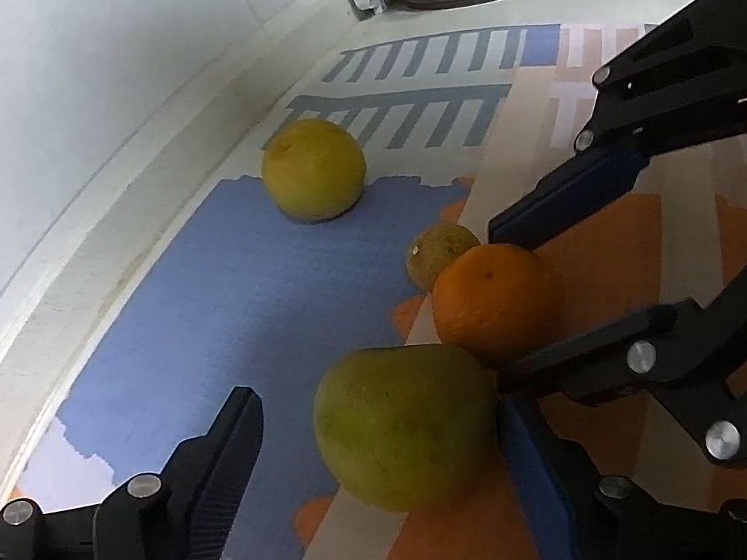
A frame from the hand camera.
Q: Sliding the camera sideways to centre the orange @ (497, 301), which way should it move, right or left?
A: Right.
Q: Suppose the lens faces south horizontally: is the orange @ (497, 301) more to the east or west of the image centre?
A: West.
